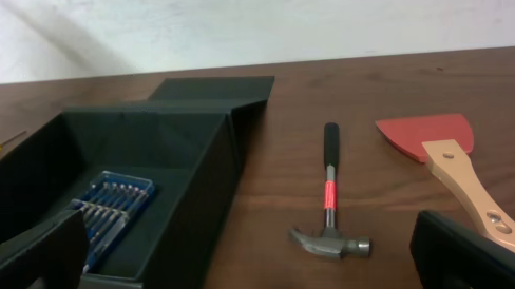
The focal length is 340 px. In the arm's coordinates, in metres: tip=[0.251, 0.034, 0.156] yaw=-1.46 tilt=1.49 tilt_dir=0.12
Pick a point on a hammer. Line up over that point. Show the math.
Hammer: pixel (330, 246)
Where the gripper would land: below the picture
Offset right in the picture ≈ 0.041 m
Offset up in the picture ≈ 0.117 m
Picture right, in the arm's axes = (cos(yaw), sin(yaw)) = (cos(-1.46), sin(-1.46)) = (0.111, -0.994)
Picture up, in the arm's axes = (-sin(yaw), cos(yaw)) = (0.994, 0.111)
Move = offset right × picture right + offset up × picture up = 0.041 × (0.111, -0.994) + 0.117 × (0.994, 0.111) = (0.121, -0.028) m
Target = tip + move = (0.251, 0.034) + (0.121, -0.028) = (0.372, 0.006) m
Distance to move = √(0.121² + (-0.028)²) = 0.124 m
Lined up before moving (within 0.02 m)? 0.124 ≥ 0.02, so no
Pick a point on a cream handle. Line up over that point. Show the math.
Cream handle: pixel (451, 167)
Where the gripper would land: below the picture
Offset right in the picture ≈ 0.167 m
Offset up in the picture ≈ 0.186 m
Picture right, in the arm's axes = (cos(yaw), sin(yaw)) = (cos(-1.46), sin(-1.46)) = (0.111, -0.994)
Picture up, in the arm's axes = (-sin(yaw), cos(yaw)) = (0.994, 0.111)
Move = offset right × picture right + offset up × picture up = 0.167 × (0.111, -0.994) + 0.186 × (0.994, 0.111) = (0.203, -0.145) m
Target = tip + move = (0.251, 0.034) + (0.203, -0.145) = (0.454, -0.111) m
Distance to move = √(0.203² + (-0.145)²) = 0.249 m
Lined up before moving (within 0.02 m)? 0.249 ≥ 0.02, so no
